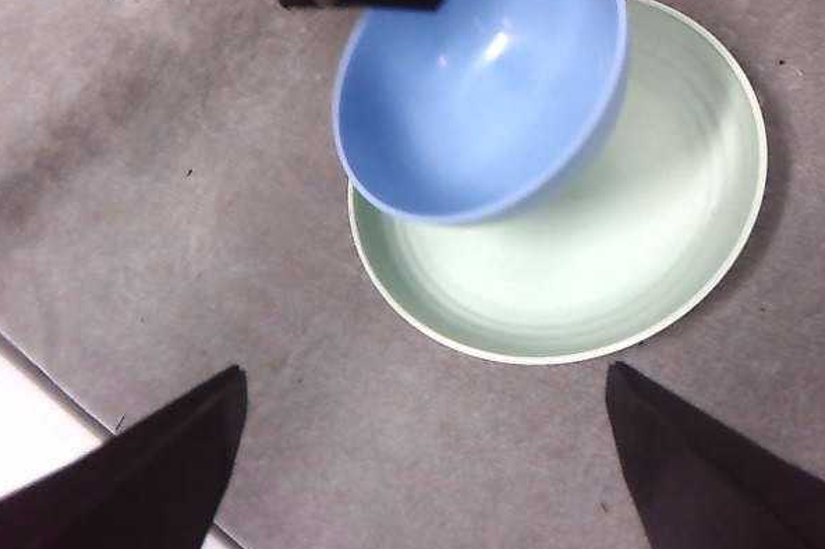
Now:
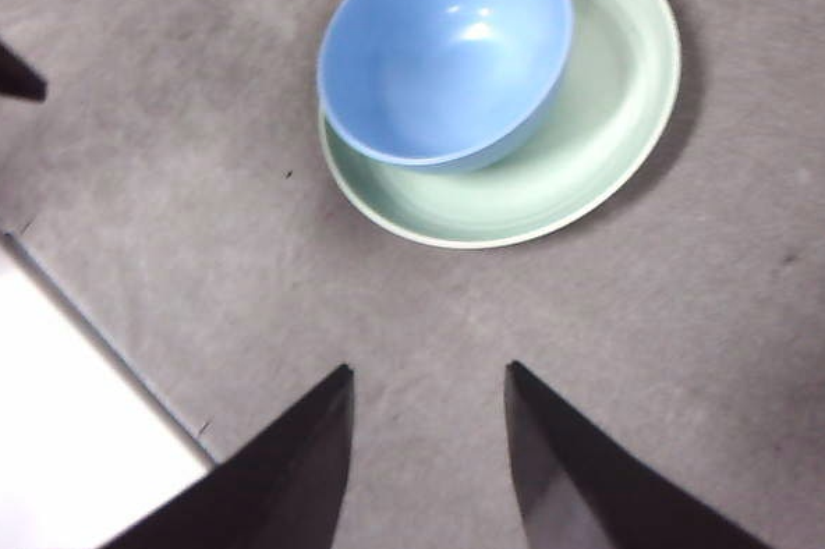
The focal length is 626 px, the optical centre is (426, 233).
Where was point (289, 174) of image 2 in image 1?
[189, 173]
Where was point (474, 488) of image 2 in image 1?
[376, 433]
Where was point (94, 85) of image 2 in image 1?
[5, 120]
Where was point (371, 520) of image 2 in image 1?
[282, 481]
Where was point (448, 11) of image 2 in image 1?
hidden
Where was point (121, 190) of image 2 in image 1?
[33, 212]
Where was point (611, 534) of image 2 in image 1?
on the gripper
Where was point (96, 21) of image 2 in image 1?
[5, 62]
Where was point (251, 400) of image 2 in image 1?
[164, 388]
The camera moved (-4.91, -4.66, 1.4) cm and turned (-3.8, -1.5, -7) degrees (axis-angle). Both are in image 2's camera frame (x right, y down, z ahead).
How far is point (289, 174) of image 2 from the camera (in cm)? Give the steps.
Same point in image 1: (189, 173)
Lens distortion: small
Corrected for the turn = (189, 173) rotated by (3.8, 1.5, 7) degrees = (217, 104)
Disparity in x = 217 − 289 = -72 px
Pixels from centre = 217 − 426 = -209 px
Depth = (focal length × move right − pixels from centre × move ahead) / disparity = (626 × (-4.91) − (-209) × 1.4) / (-72) = (-3073.66 − (-292.6)) / (-72) = -2781.06 / (-72) = 38.6 cm
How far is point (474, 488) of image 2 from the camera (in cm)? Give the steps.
Same point in image 1: (376, 433)
Lens distortion: small
Corrected for the turn = (376, 433) rotated by (3.8, 1.5, 7) degrees = (372, 381)
Disparity in y = 381 − 488 = -107 px
Pixels from centre = 381 − 233 = 148 px
Depth = (focal length × move down − pixels from centre × move ahead) / disparity = (626 × (-4.66) − 148 × 1.4) / (-107) = (-2917.16 − 207.2) / (-107) = -3124.36 / (-107) = 29.2 cm
